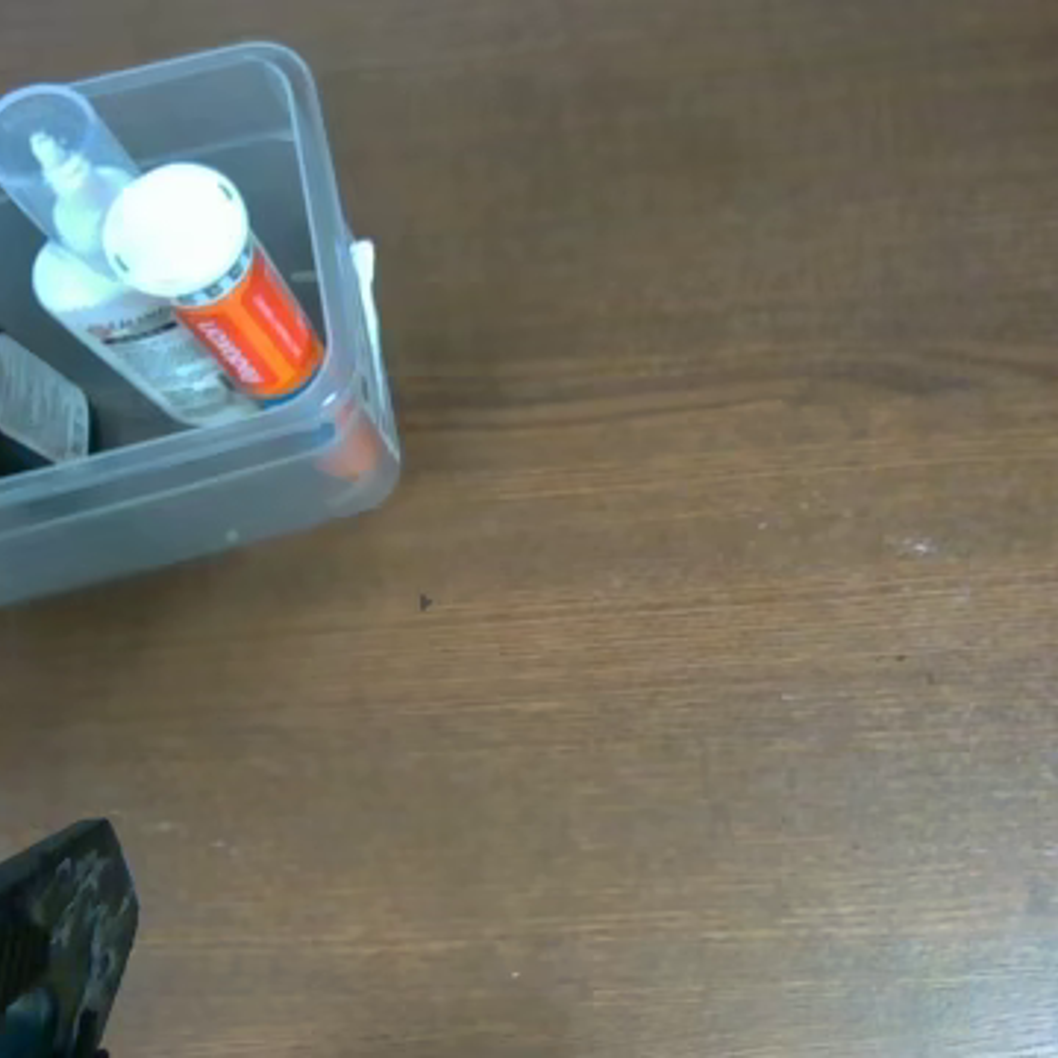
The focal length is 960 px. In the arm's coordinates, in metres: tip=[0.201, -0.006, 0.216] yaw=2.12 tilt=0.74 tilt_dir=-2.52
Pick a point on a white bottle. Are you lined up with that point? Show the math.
White bottle: at (54, 160)
Going straight down, the gripper lands at: (631, 847)
Error right in the image: about -0.139 m
Error up in the image: about 0.161 m
Image right, in the arm's axes = (cos(yaw), sin(yaw)) = (cos(2.12), sin(2.12)) = (-0.522, 0.853)
Image up, in the arm's axes = (-sin(yaw), cos(yaw)) = (-0.853, -0.522)
Move = error right * image right + error up * image up = -0.139 * (-0.522, 0.853) + 0.161 * (-0.853, -0.522) = (-0.065, -0.203) m
Target = tip + move = (0.201, -0.006) + (-0.065, -0.203) = (0.136, -0.209) m
Length of the move = sqrt((-0.065)^2 + (-0.203)^2) = 0.213 m
Lined up (within 0.02 m)? 0.213 >= 0.02, so no
